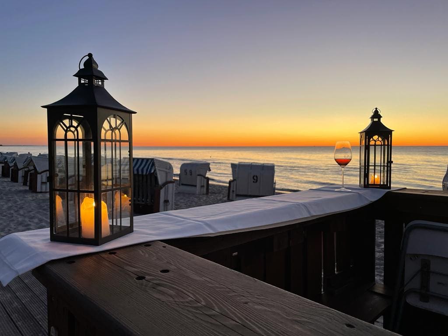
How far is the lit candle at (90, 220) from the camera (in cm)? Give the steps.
Opposite edges: (91, 197), (91, 238)
True span ≈ 16.0 cm
Span in the image = 238 - 197 = 41 px
Focal length ≈ 280 px
Depth = focal length * true span / span in the image = 280 * 16.0 / 41 = 109.3 cm
